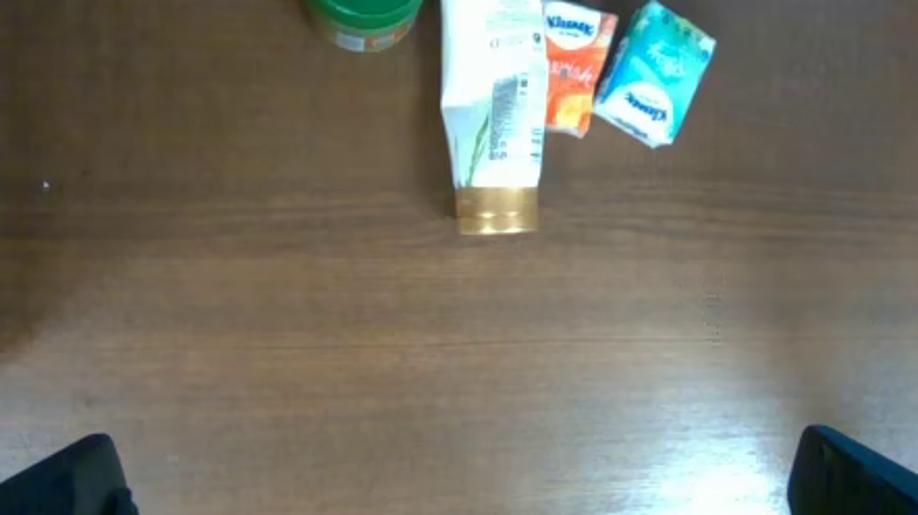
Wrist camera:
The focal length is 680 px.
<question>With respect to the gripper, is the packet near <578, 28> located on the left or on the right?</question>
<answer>Right</answer>
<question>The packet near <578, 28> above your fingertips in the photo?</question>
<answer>Yes</answer>
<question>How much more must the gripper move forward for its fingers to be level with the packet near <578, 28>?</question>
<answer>34.8 centimeters</answer>
